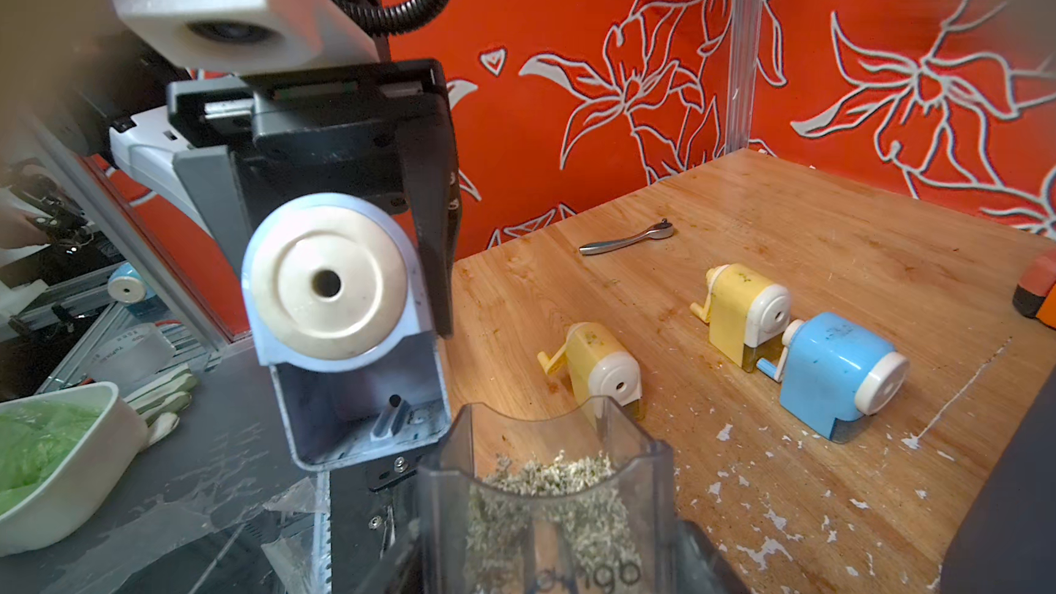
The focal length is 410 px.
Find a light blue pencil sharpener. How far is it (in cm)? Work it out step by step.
Location: (841, 375)
Opposite edges: (797, 416), (865, 329)
Apparent span = sqrt((865 - 797)**2 + (416 - 329)**2) = 110 px
Actual span ~ 8.8 cm
Depth = focal length * actual span / apparent span = 410 * 8.8 / 110 = 32.8 cm
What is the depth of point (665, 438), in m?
0.38
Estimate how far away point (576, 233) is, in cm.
71.6
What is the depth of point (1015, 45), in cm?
47.3
